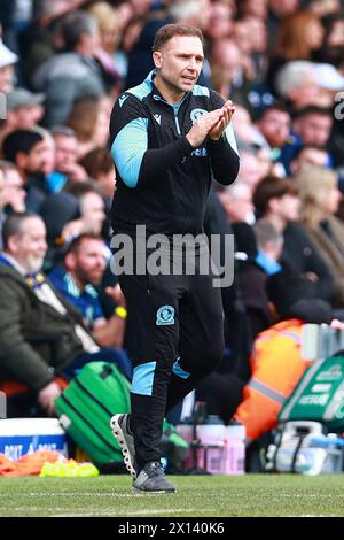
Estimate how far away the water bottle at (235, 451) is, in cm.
1085.2
